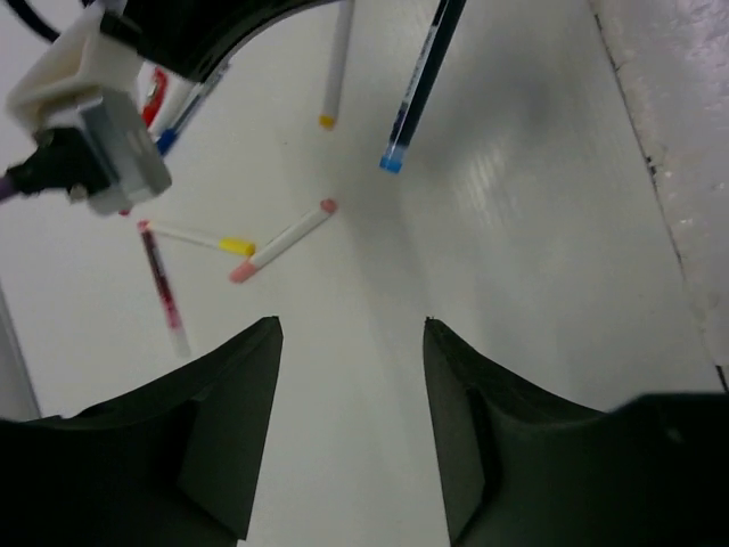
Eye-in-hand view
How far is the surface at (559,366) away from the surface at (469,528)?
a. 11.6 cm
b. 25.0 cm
b

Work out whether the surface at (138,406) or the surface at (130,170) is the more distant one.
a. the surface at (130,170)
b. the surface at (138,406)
a

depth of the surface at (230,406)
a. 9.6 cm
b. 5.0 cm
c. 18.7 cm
a

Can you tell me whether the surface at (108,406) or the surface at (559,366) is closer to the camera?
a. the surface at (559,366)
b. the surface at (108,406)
b

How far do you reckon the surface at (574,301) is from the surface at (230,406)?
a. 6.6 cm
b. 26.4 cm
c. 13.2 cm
b

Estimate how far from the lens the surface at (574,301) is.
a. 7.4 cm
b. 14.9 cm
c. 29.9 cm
c

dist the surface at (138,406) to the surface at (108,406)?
0.6 cm.

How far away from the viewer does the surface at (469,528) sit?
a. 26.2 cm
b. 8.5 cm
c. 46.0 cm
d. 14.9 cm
b

